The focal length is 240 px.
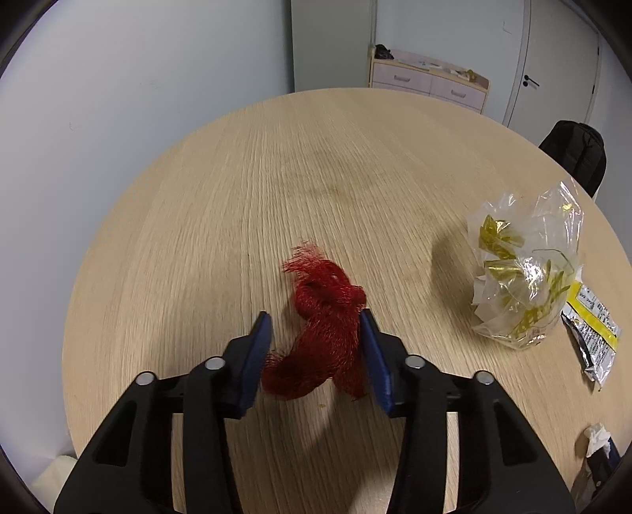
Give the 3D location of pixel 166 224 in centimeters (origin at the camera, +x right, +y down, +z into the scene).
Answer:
(-11.9, -2.8, 17.0)

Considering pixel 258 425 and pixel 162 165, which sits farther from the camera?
pixel 162 165

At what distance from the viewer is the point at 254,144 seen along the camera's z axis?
24.2cm

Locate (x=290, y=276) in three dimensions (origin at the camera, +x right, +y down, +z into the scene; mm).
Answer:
(-13, 10, 140)

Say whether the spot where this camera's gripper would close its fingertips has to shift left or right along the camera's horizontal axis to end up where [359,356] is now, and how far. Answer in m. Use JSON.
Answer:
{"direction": "right", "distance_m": 0.021}

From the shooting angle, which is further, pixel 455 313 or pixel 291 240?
pixel 291 240

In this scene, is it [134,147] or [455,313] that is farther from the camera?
[134,147]

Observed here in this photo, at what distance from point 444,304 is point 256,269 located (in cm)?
11.5

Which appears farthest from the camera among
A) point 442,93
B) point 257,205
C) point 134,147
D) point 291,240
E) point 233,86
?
point 442,93

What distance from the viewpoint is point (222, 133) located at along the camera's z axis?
267 mm

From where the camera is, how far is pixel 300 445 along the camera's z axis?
0.086m

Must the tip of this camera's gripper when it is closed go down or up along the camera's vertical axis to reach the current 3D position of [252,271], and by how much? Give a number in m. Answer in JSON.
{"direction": "up", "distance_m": 0.028}

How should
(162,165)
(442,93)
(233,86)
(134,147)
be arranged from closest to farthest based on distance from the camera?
1. (162,165)
2. (134,147)
3. (233,86)
4. (442,93)

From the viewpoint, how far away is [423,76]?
3.614 feet

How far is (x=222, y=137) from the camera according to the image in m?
0.260

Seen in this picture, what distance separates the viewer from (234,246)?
15.5 cm

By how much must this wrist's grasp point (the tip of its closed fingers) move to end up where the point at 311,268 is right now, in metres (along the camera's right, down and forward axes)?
(-0.001, -0.030, 0.002)

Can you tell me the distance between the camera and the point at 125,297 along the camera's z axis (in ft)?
0.424

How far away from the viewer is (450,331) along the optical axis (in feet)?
0.383

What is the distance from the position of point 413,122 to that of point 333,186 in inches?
8.51

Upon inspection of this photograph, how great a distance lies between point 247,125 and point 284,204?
0.592 feet

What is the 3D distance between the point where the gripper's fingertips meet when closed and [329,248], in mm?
48

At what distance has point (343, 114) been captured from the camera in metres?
0.295

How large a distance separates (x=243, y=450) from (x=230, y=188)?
189 mm

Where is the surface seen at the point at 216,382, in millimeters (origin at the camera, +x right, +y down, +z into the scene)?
(-32, 40, 68)

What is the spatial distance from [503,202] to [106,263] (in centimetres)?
28.8

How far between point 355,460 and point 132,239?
217 millimetres
